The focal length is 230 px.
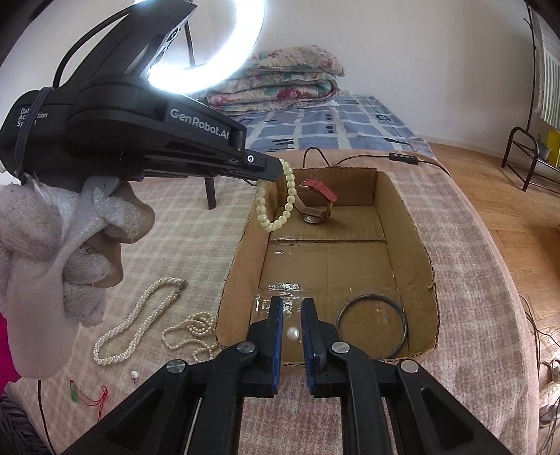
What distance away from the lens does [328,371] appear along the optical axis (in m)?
0.065

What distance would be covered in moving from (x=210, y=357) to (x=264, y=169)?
181mm

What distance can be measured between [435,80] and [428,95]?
13.1cm

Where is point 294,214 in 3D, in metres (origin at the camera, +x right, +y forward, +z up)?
(0.021, 0.331, 0.019)

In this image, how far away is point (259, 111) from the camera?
1000mm

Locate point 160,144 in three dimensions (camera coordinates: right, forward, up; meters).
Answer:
(-0.046, 0.075, 0.033)

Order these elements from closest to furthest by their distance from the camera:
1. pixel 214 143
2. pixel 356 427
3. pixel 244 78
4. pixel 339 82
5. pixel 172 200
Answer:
pixel 356 427 < pixel 214 143 < pixel 172 200 < pixel 244 78 < pixel 339 82

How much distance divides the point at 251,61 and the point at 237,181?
773 mm

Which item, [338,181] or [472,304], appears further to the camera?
[338,181]

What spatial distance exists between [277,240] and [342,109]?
884 millimetres

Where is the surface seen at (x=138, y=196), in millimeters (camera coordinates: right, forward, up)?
(-356, 489, 84)

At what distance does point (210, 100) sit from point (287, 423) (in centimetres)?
120.6

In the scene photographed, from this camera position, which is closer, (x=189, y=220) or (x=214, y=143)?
(x=214, y=143)

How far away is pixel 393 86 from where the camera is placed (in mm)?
1161

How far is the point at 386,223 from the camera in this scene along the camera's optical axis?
0.896 ft

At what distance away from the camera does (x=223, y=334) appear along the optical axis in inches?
6.06

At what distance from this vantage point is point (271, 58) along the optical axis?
0.813 m

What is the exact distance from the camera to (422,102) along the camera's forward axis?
3.815ft

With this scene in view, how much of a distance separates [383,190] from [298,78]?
0.863m

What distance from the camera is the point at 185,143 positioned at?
7.8cm

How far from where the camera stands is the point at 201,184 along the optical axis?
0.463 m

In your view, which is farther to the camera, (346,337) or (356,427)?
(346,337)

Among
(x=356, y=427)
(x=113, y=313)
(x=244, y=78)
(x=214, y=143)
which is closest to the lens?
(x=356, y=427)
